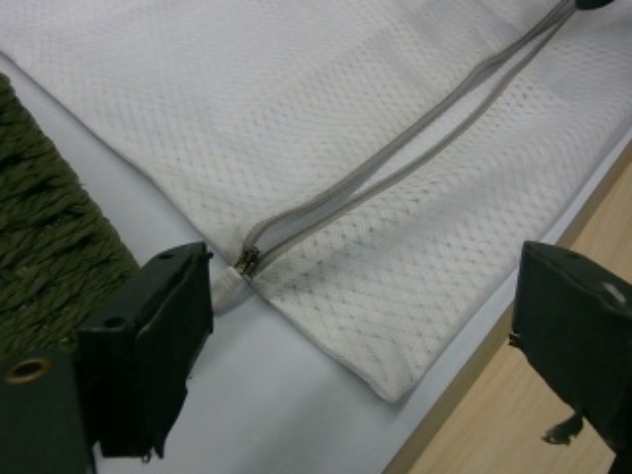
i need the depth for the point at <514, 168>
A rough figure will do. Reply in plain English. Roughly 22 cm.
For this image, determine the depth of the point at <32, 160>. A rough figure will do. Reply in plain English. 12 cm or so.
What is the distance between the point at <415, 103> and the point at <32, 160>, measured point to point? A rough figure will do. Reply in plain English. It comes to 21 cm.
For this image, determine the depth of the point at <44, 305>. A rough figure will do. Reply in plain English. Roughly 15 cm.
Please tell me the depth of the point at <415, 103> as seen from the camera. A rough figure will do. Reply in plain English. It's roughly 26 cm from the lens.
